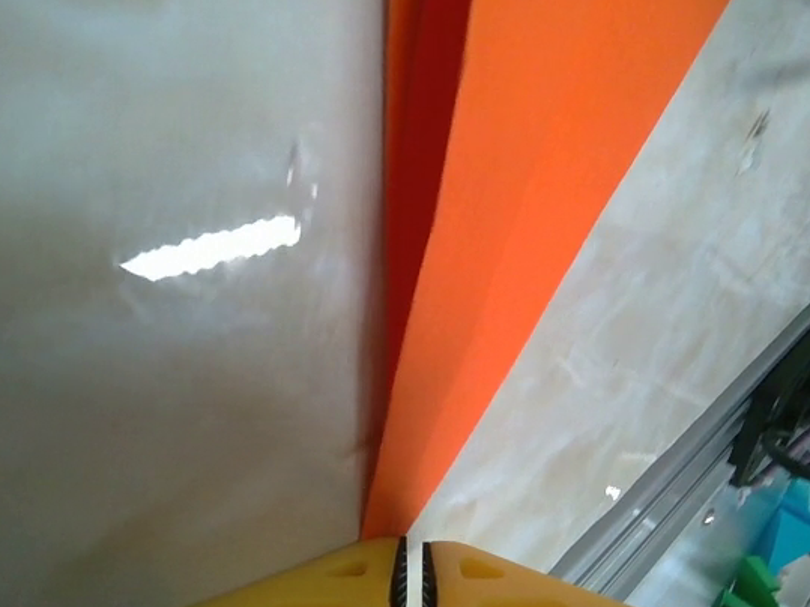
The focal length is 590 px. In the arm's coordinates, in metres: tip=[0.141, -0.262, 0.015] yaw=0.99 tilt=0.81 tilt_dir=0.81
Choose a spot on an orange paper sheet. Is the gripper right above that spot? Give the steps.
Orange paper sheet: at (574, 69)
Going straight down, the gripper lands at: (396, 553)
Gap right in the picture ≈ 0.030 m
Gap up in the picture ≈ 0.069 m
Picture right, in the arm's axes = (cos(yaw), sin(yaw)) = (cos(0.99), sin(0.99)) = (0.549, 0.836)
Picture up, in the arm's axes = (-sin(yaw), cos(yaw)) = (-0.836, 0.549)
Move = gap right * picture right + gap up * picture up = 0.030 * (0.549, 0.836) + 0.069 * (-0.836, 0.549) = (-0.041, 0.063) m
Goal = tip + move = (0.141, -0.262) + (-0.041, 0.063) = (0.100, -0.199) m
Distance to move = sqrt((-0.041)^2 + 0.063^2) = 0.075 m
Lined up (within 0.02 m)? 0.075 >= 0.02, so no
